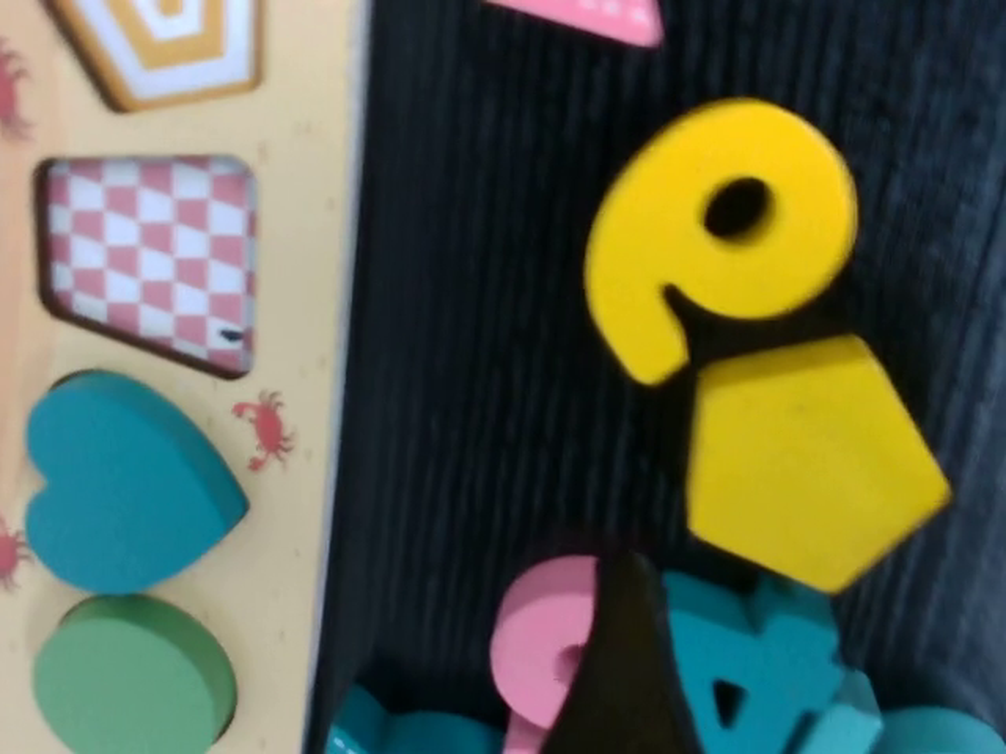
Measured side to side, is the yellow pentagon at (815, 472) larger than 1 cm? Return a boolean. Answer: true
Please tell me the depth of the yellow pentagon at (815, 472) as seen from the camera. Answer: 129 mm.
